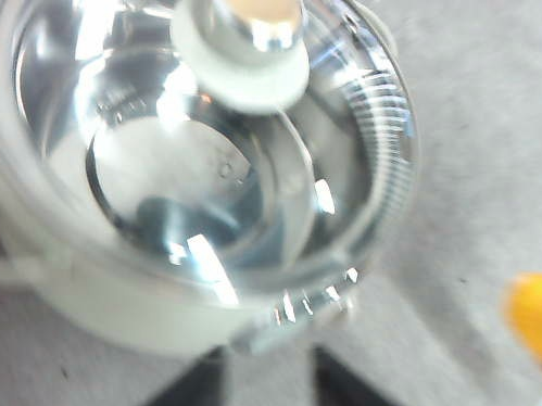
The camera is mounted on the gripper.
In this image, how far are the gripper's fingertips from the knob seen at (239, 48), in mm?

147

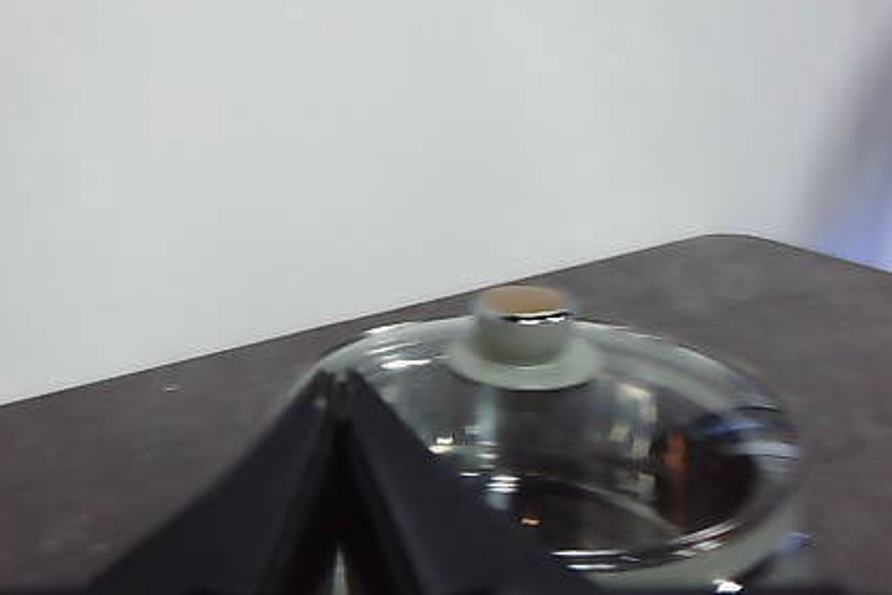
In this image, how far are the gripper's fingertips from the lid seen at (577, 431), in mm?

410

